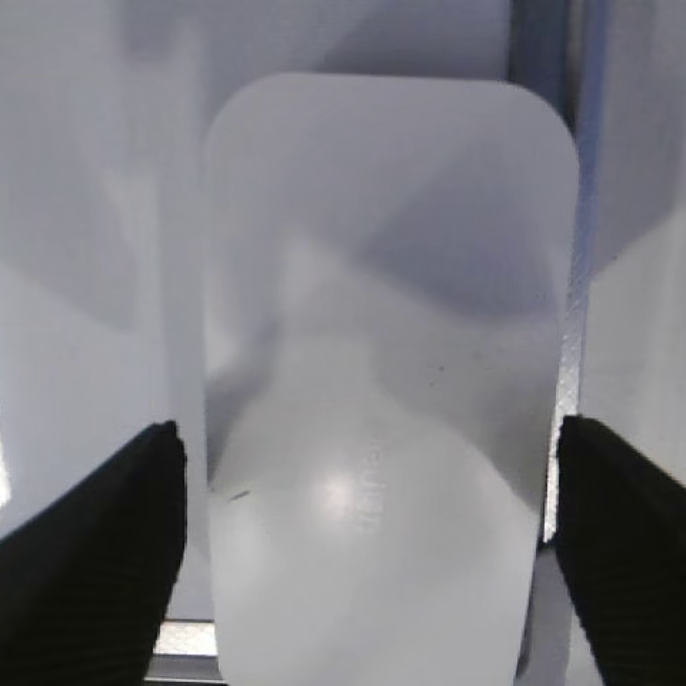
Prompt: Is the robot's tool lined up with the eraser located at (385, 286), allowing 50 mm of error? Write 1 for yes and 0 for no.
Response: 1

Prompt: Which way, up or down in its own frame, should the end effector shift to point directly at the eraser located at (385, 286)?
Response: Up.

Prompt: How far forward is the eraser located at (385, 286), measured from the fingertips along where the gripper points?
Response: Approx. 1.6 cm.

